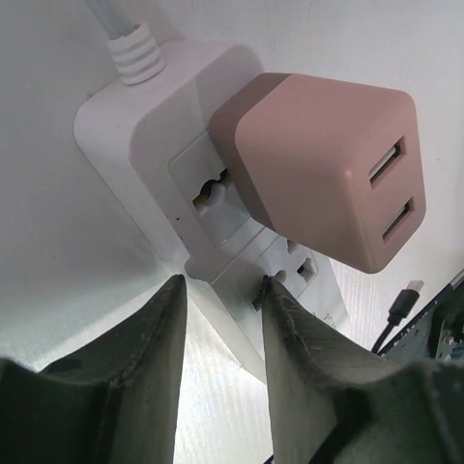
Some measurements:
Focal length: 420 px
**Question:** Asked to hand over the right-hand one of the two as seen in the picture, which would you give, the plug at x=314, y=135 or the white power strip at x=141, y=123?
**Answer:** the plug

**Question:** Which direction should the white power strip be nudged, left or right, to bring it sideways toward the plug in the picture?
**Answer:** right

